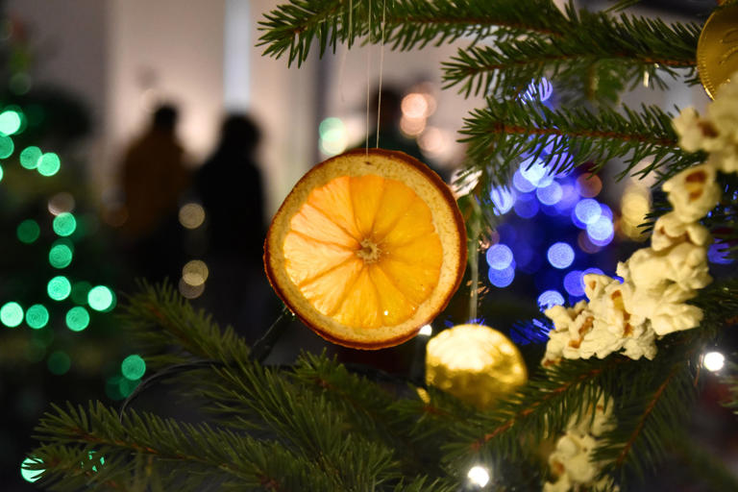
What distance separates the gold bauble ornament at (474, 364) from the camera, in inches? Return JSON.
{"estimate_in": 13.8}
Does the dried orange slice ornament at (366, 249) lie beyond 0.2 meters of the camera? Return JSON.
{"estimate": true}
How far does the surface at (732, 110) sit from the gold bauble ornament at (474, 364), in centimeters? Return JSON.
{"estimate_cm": 13.4}
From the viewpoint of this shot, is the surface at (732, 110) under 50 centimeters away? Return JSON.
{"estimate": true}
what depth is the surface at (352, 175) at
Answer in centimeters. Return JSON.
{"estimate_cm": 32.9}
